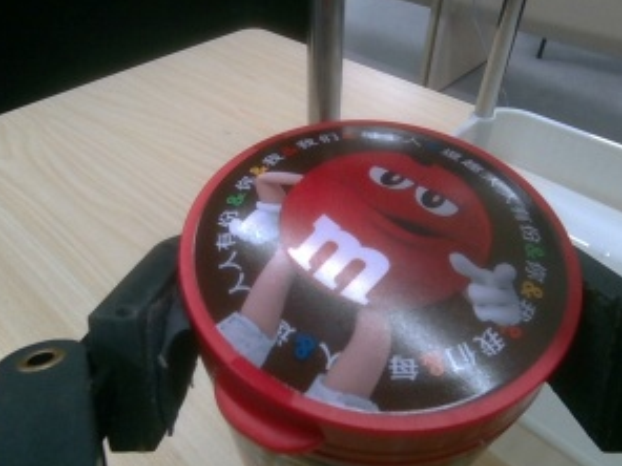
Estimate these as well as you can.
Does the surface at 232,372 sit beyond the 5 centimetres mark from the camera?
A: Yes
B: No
A
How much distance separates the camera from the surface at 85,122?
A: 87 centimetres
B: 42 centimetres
B
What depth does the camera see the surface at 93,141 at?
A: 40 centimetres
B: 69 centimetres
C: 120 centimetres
A
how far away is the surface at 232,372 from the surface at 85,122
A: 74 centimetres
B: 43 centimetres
B
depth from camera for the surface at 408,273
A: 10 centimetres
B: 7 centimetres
B
